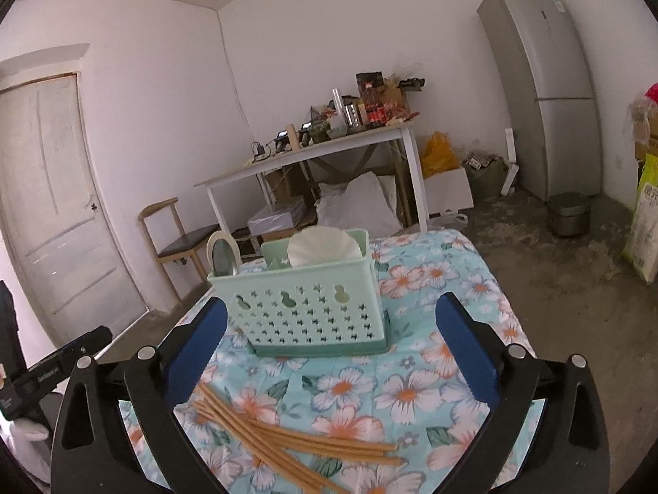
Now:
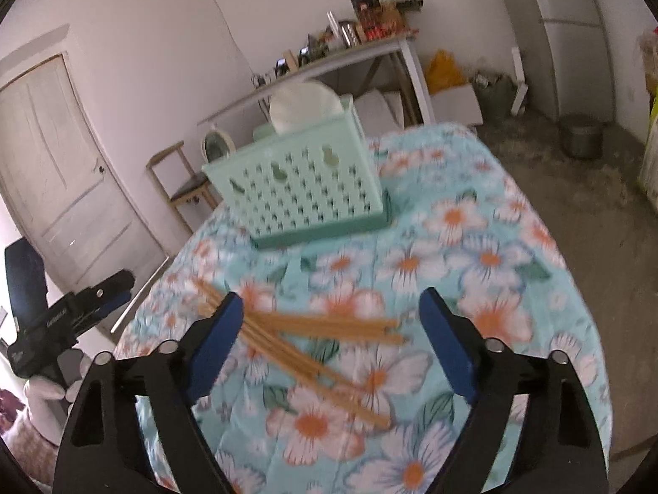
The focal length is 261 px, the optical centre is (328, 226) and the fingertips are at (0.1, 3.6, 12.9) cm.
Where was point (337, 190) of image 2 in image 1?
[343, 321]
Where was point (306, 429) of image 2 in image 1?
out of view
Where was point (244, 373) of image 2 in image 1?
[250, 478]
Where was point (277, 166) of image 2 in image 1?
[287, 294]
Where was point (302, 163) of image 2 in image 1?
[313, 296]
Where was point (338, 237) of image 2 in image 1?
[338, 356]
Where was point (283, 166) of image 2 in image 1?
[293, 296]
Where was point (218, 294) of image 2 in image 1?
[216, 397]
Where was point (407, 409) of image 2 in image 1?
out of view
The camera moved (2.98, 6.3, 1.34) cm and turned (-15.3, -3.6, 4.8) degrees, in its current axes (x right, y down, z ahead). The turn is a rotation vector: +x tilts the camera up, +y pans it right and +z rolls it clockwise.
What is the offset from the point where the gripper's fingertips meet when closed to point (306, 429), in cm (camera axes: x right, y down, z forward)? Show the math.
Match in image 1: out of view, so can't triangulate
Depth ≈ 13.7 cm
Right of the camera ≈ -1.5 cm
Down from the camera ≈ 13.7 cm
Offset = (right, down, depth) - fingertips = (-1.5, 13.7, 13.7) - (0.1, 3.6, 12.9) = (-1.6, 10.1, 0.8) cm
Between the fingers? no
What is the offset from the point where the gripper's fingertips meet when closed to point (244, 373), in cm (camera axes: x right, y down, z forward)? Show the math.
Match in image 1: (250, 478)
Lens distortion: too large to triangulate
Depth ≈ 19.0 cm
Right of the camera ≈ -7.3 cm
Down from the camera ≈ 12.6 cm
Offset = (right, down, depth) - fingertips = (-7.3, 12.6, 19.0) - (0.1, 3.6, 12.9) = (-7.4, 9.0, 6.1) cm
Between the fingers? no
